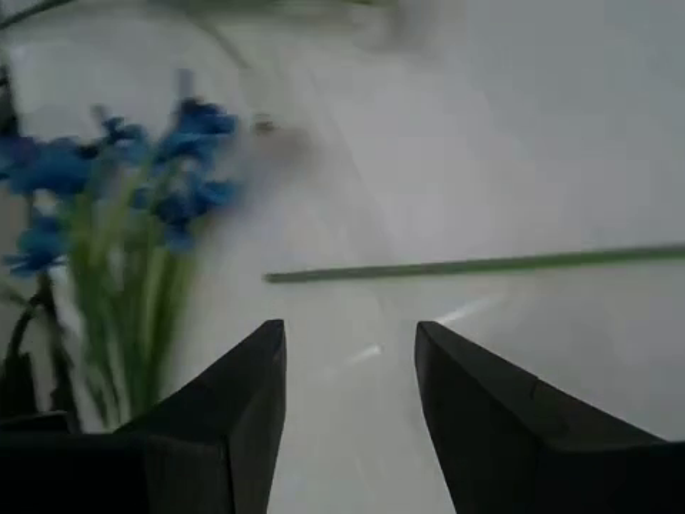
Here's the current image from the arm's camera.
For the fingertips to be even with the green stem near (x=507, y=263), the arm must advance 7.0 cm.
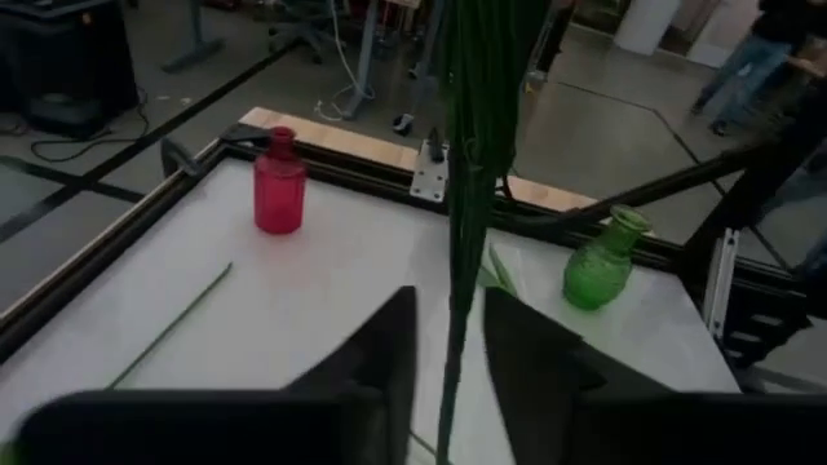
For the fingertips to be even with the red vase, the arm must advance 36.5 cm.
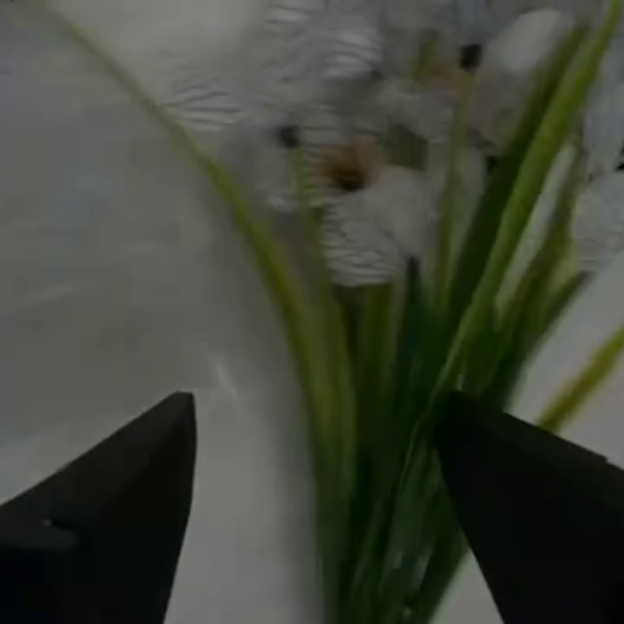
For the fingertips to be even with the green stems near (x=403, y=399), the arm must advance 1.5 cm.
